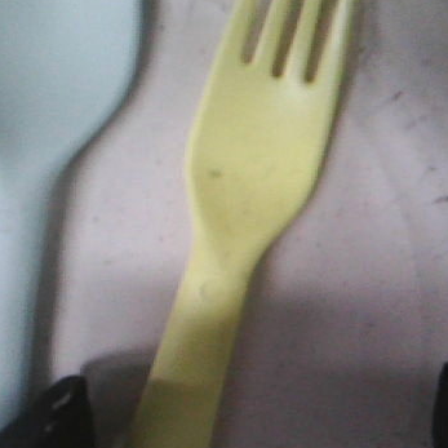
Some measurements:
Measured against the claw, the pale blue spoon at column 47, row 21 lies left.
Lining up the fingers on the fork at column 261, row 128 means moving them zero centimetres left and five centimetres up.
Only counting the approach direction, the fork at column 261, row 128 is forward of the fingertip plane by two centimetres.
